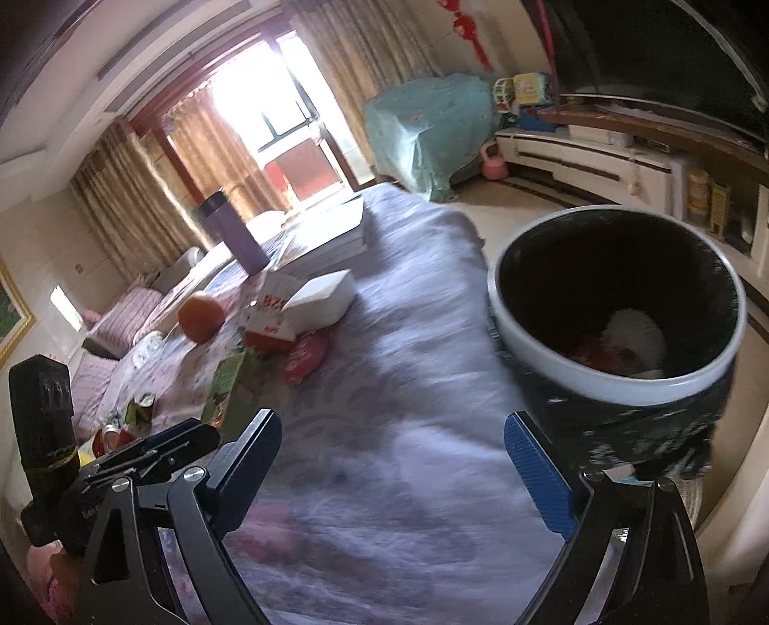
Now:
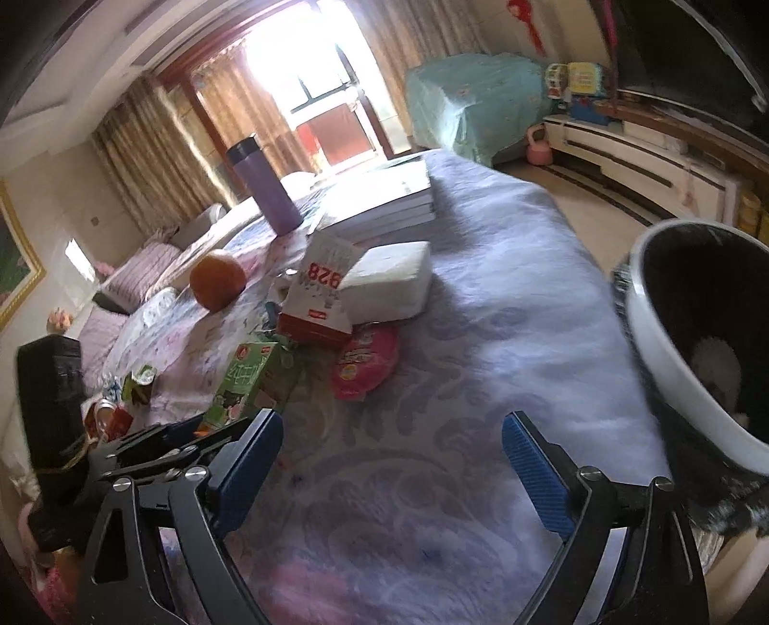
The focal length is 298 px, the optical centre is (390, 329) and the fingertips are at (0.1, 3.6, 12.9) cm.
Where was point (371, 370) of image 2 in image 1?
[305, 363]
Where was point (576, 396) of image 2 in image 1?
[436, 360]
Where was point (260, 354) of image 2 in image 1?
[235, 362]
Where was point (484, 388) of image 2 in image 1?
[376, 364]
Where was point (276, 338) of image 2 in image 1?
[245, 349]
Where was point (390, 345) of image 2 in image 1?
[319, 345]
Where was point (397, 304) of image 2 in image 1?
[320, 316]
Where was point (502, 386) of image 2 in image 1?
[388, 361]
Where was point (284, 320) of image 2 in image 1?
[248, 336]
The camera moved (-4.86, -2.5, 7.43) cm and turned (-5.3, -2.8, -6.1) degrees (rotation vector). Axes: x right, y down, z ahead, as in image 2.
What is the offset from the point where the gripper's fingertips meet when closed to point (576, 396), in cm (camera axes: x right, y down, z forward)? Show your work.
In image 1: (436, 360)
Lens distortion: too large to triangulate
Depth ≈ 11.7 cm
Right of the camera ≈ 8.7 cm
Down from the camera ≈ 3.1 cm
Offset = (right, down, depth) − fingertips = (8.7, 3.1, 11.7) − (0.1, 3.6, 12.9) = (8.6, -0.5, -1.2) cm
Between the fingers? no
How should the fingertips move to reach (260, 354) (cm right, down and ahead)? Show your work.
In image 1: (235, 362)
Lens distortion: large, but it mostly cancels out here
With the camera's turn undone = (235, 362) rotated by (5.3, 2.8, 6.1) degrees = (252, 318)
Disparity in y = 318 − 354 = -36 px
Pixels from centre = 318 − 329 = -11 px
Depth = (focal length × move down − pixels from centre × move ahead) / disparity = (298 × (-2.5) − (-11) × 7.43) / (-36) = (-745 − (-81.73)) / (-36) = -663.27 / (-36) = 18.4 cm
Right of the camera ≈ -8.6 cm
Down from the camera ≈ 1.6 cm
Offset = (right, down, depth) − fingertips = (-8.6, 1.6, 18.4) − (0.1, 3.6, 12.9) = (-8.7, -2.0, 5.5) cm
Between the fingers? no
